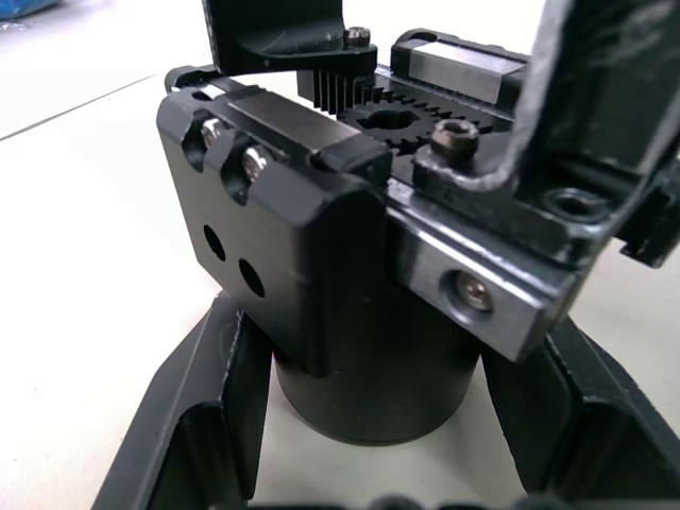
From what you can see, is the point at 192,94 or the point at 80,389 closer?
the point at 192,94

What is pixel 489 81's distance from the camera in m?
0.07

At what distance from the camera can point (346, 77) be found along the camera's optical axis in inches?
2.84

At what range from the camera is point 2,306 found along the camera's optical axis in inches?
4.36

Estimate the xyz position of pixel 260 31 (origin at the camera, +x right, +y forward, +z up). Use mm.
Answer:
(-13, 67, 36)

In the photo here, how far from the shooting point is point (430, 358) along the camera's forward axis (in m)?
0.07

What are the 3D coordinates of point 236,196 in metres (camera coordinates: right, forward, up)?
(-0.014, 0.055, 0.007)

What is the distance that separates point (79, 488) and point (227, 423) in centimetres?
4.5

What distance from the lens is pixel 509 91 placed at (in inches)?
2.56

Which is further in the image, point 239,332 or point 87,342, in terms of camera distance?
point 87,342

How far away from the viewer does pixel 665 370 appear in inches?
3.68

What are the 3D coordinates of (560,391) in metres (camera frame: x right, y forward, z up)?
(0.033, 0.060, -0.021)

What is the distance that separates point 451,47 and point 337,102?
22mm

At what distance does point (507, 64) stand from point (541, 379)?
51mm

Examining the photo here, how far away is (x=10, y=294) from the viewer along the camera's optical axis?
114mm

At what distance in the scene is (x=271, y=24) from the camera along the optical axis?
6.8 cm

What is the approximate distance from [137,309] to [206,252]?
58mm

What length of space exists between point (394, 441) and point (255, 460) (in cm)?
2.9

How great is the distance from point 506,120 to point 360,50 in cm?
2.8

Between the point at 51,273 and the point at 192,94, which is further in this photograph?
the point at 51,273

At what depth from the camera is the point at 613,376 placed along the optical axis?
6.0cm
